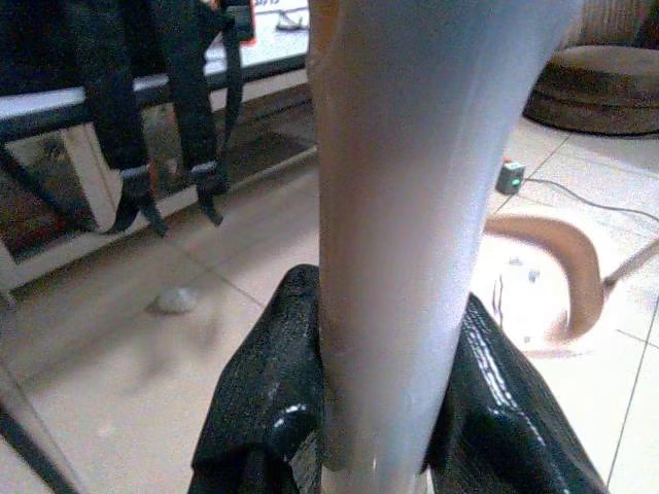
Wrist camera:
From this vantage point, how far off is the point at x=462, y=324? Tell me briefly.

6.7 centimeters from the camera.

What's the depth to the point at x=344, y=423? Tell me briefly.

Close to 6.7 centimeters.

Is the camera closer to the point at x=20, y=125 than to the point at x=614, y=289? Yes or no?

Yes.

What's the camera's distance to the point at x=61, y=393? Answer in a sentence.

The depth is 88.8 centimeters.

distance from camera to the point at x=138, y=400? Tell me briefly.

Roughly 87.1 centimeters from the viewpoint.

More than 3 centimeters between the camera and the point at x=431, y=410? Yes or no?

Yes.

How far apart are the point at x=344, y=423 and the point at x=462, y=324 in real space, point to point? Tell me briefly.

About 2.4 centimeters apart.

